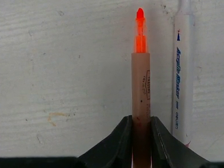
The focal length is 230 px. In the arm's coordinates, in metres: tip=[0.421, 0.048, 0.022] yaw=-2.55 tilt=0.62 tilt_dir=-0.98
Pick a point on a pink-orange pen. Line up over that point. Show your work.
Pink-orange pen: at (141, 81)
Spot straight below the gripper: (140, 111)
Offset right in the image: about 0.000 m
Offset up in the image: about 0.024 m
Image right, in the arm's axes = (cos(yaw), sin(yaw)) = (cos(-2.55), sin(-2.55)) = (-0.830, -0.558)
Image up, in the arm's axes = (-sin(yaw), cos(yaw)) = (0.558, -0.830)
Move = offset right * image right + offset up * image up = 0.000 * (-0.830, -0.558) + 0.024 * (0.558, -0.830) = (0.013, -0.020) m
Target = tip + move = (0.421, 0.048) + (0.013, -0.020) = (0.434, 0.028) m
Length of the move = sqrt(0.013^2 + (-0.020)^2) = 0.024 m
Lined up to begin with (within 0.02 m)? 0.024 >= 0.02, so no
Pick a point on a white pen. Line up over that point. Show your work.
White pen: at (183, 63)
Spot straight below the gripper: (140, 111)
Offset right in the image: about 0.028 m
Offset up in the image: about 0.032 m
Image right, in the arm's axes = (cos(yaw), sin(yaw)) = (cos(-2.55), sin(-2.55)) = (-0.830, -0.558)
Image up, in the arm's axes = (-sin(yaw), cos(yaw)) = (0.558, -0.830)
Move = offset right * image right + offset up * image up = 0.028 * (-0.830, -0.558) + 0.032 * (0.558, -0.830) = (-0.005, -0.042) m
Target = tip + move = (0.421, 0.048) + (-0.005, -0.042) = (0.416, 0.006) m
Length of the move = sqrt((-0.005)^2 + (-0.042)^2) = 0.042 m
Lined up to begin with (within 0.02 m)? 0.042 >= 0.02, so no
